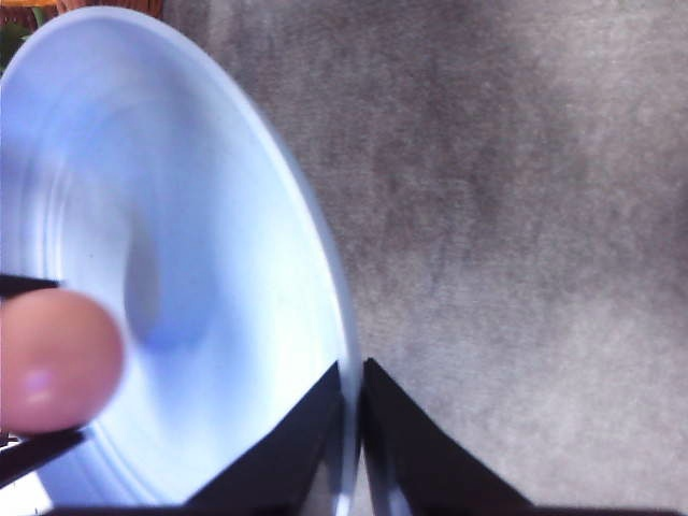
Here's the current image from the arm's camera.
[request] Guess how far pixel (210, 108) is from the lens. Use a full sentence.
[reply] In camera coordinates, pixel (210, 108) has a depth of 13.6 cm.
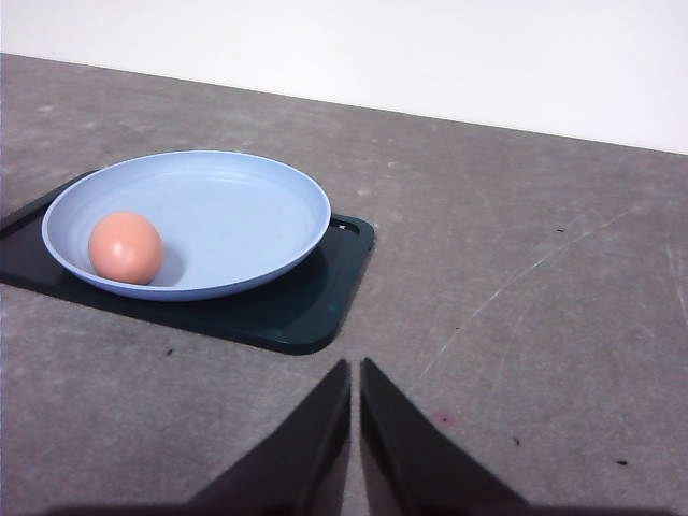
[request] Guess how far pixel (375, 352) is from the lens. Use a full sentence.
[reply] In camera coordinates, pixel (375, 352) has a depth of 29.5 cm.
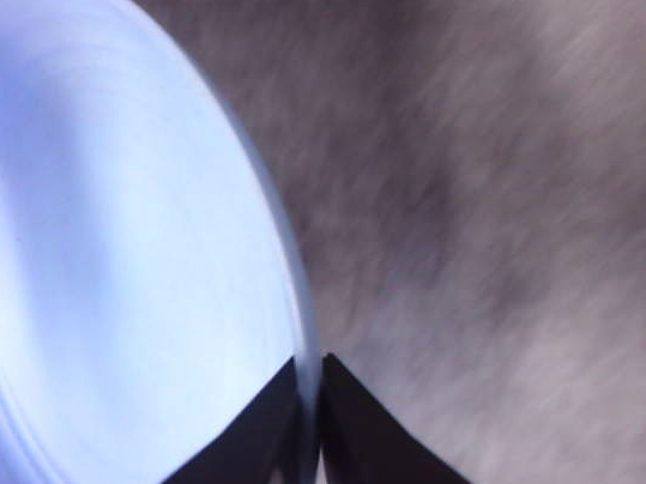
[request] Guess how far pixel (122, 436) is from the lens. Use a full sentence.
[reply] In camera coordinates, pixel (122, 436) has a depth of 18.1 cm.
